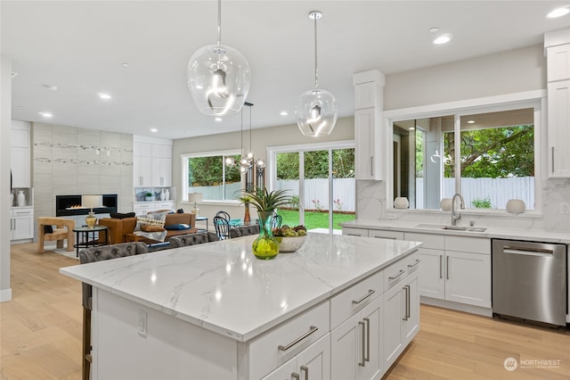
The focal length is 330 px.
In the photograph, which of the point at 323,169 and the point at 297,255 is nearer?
the point at 297,255

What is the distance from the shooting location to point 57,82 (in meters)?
4.88

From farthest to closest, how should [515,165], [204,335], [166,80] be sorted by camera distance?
[166,80] > [515,165] > [204,335]

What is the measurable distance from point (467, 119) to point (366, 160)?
1338 millimetres

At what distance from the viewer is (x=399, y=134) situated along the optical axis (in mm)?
4660

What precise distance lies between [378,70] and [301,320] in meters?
3.87

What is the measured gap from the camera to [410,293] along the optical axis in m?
2.52

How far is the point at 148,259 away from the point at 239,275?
763mm

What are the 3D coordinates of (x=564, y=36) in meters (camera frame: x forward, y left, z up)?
(3.27, -2.77, 1.53)

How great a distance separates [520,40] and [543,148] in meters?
1.18

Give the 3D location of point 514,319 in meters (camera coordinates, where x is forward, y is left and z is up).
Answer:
(3.31, -2.31, -1.30)

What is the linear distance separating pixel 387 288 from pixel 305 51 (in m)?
2.80

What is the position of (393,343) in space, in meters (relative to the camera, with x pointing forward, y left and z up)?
(2.22, -0.73, -1.04)

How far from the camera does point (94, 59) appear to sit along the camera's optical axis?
13.1 feet

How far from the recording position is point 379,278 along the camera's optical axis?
80.0 inches

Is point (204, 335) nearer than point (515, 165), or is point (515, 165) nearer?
point (204, 335)

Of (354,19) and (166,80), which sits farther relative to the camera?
(166,80)

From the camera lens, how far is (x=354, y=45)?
143 inches

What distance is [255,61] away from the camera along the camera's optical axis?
4.07m

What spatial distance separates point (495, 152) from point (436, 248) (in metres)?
1.47

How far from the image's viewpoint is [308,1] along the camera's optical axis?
279 cm

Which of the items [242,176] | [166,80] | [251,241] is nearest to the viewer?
[251,241]

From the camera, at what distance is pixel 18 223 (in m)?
7.45
